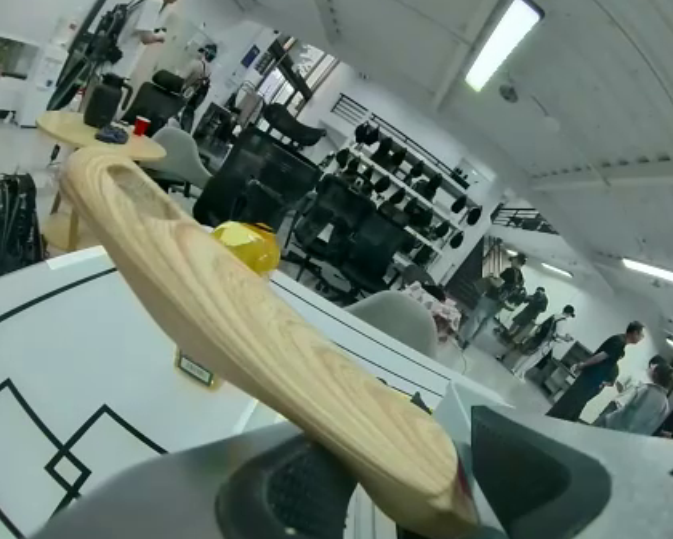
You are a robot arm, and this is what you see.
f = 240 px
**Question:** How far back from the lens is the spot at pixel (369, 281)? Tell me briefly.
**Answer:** The spot at pixel (369, 281) sits 2.11m from the camera.

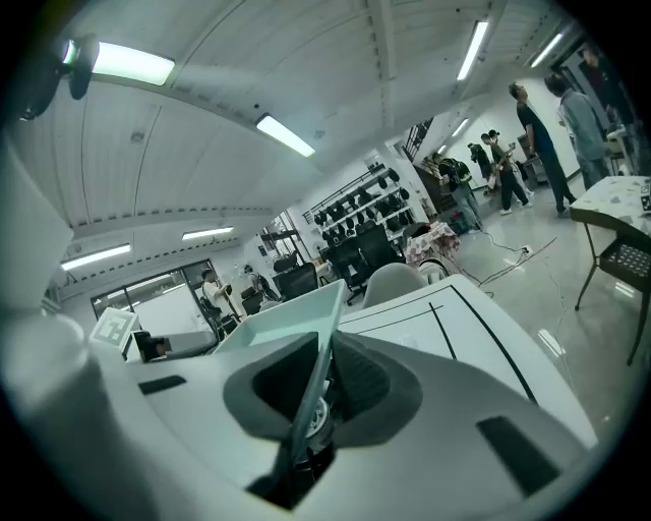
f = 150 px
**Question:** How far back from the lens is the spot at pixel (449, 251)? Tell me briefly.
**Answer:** The spot at pixel (449, 251) sits 1.48m from the camera.

